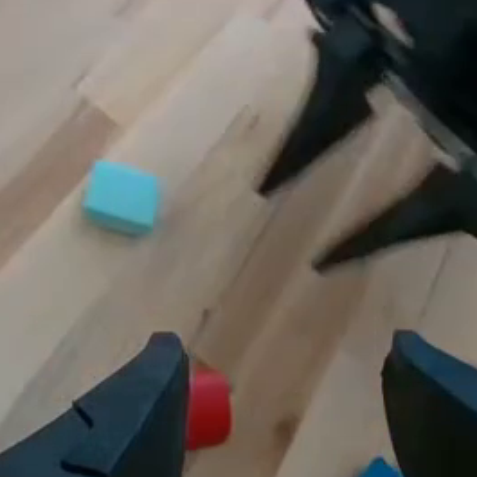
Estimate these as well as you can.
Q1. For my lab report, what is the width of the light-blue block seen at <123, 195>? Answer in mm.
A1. around 38mm

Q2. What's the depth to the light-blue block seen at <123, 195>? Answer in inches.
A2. around 11.9in

